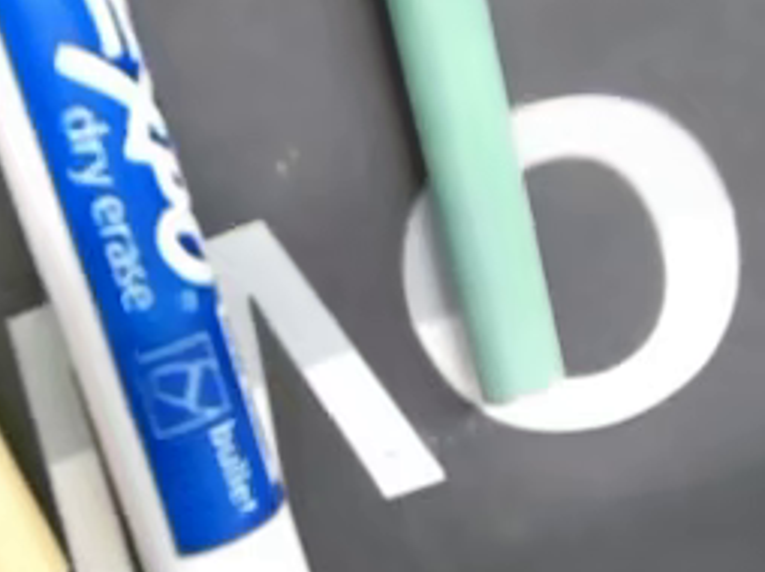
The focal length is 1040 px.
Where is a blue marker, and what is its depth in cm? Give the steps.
Location: (106, 221)
Edges: (5, 177), (164, 120)
Span in pixels = √((164 − 5)² + (177 − 120)²) = 169 px
True span ≈ 1.6 cm
Depth = focal length × true span ÷ span in pixels = 1040 × 1.6 ÷ 169 = 9.8 cm
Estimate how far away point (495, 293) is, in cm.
11.3
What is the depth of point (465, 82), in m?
0.106
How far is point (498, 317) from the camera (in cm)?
11.4
